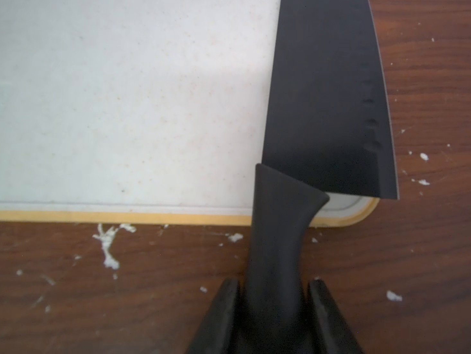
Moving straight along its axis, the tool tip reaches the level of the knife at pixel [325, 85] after sixty-seven millimetres.
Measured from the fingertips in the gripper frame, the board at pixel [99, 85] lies one hundred two millimetres left, sixty-eight millimetres up and seventy-five millimetres forward.
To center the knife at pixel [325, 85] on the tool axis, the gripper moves thirty-five millimetres right and sixty-nine millimetres up.
